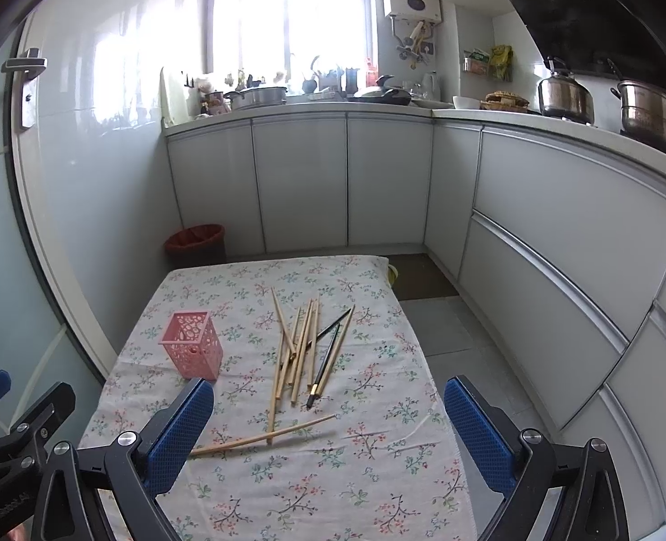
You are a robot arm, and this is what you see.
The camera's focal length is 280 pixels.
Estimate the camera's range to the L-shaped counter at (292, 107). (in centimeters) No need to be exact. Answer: 100 centimeters, roughly.
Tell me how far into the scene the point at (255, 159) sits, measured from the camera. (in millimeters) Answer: 1100 millimeters.
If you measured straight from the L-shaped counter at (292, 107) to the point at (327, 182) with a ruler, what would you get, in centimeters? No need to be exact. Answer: Roughly 37 centimeters.
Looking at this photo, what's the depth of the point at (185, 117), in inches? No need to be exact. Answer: The point at (185, 117) sits about 43 inches away.
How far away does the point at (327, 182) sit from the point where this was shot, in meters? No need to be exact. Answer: Looks like 1.19 meters.
